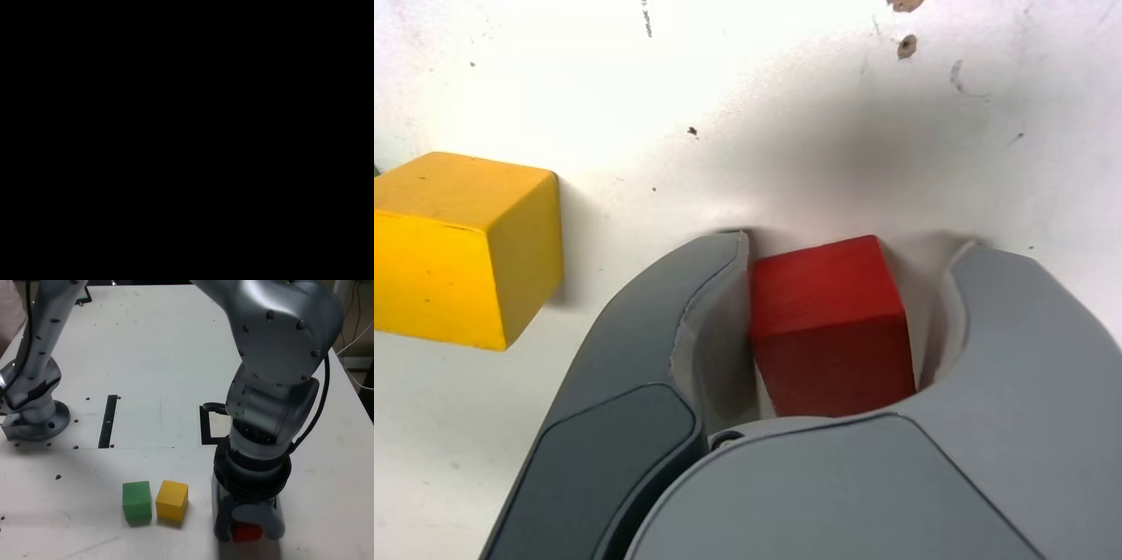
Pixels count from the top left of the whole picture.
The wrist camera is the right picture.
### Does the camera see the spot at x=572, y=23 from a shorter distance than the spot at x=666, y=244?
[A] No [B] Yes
[B]

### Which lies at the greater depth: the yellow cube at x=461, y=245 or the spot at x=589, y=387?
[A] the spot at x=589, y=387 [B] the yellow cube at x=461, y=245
[B]

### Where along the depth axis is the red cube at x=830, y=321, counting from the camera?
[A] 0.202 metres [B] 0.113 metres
[B]

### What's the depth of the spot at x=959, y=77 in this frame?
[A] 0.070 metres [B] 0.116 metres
[B]

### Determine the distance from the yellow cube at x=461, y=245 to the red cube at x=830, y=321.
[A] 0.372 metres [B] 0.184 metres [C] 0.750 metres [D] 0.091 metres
[D]

